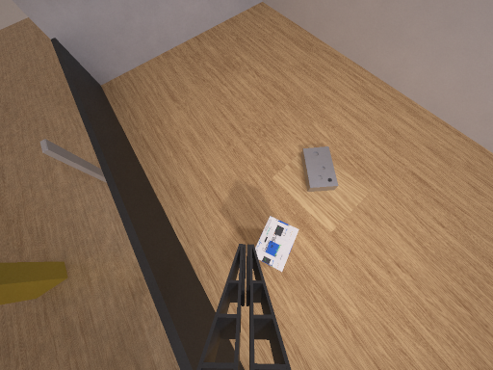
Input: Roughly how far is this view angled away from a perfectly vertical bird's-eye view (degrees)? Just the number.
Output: 22
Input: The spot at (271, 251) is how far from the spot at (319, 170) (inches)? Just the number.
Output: 15.5
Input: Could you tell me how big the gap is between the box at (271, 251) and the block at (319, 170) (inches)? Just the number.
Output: 7.5
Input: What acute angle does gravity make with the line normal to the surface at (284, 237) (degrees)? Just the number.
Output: 0
